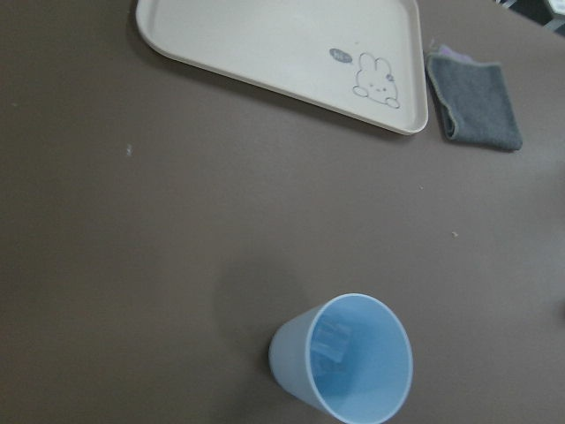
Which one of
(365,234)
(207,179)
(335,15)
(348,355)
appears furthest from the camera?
(335,15)

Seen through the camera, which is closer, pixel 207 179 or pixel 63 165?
pixel 63 165

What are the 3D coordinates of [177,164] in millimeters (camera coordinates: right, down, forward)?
(-84, -40, 328)

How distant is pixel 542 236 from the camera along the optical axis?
48.7 centimetres

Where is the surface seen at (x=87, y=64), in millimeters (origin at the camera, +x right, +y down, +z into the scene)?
(-154, -119, 323)

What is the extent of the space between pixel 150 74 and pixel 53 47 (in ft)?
0.239

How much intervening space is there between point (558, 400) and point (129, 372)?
418 mm

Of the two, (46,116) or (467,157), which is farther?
(467,157)

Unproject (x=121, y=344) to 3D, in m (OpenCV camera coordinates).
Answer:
(-0.107, 0.087, 0.273)

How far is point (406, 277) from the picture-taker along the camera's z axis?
0.386 m

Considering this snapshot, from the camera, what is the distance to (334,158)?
1.296ft

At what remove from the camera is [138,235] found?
299 millimetres

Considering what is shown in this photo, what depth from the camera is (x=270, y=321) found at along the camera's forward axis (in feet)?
1.046

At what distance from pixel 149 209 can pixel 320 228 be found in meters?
0.146

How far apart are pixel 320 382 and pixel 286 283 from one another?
7.9 centimetres

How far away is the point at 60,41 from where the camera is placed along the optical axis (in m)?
0.319

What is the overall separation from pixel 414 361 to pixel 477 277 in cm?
12.3

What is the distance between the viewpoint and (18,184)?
0.908 feet

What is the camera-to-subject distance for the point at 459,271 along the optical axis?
41.6cm

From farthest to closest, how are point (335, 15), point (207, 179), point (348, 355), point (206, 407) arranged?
point (335, 15)
point (207, 179)
point (348, 355)
point (206, 407)

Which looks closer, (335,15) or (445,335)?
(445,335)

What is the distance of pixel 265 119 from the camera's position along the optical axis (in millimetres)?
376

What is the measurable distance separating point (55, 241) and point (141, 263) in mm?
58
